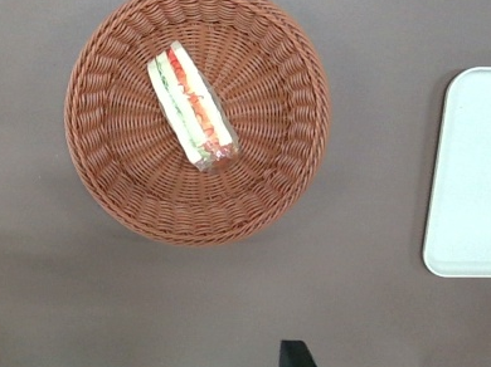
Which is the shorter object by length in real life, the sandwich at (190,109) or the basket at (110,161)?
The sandwich.

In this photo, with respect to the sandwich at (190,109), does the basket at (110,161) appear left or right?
Left.

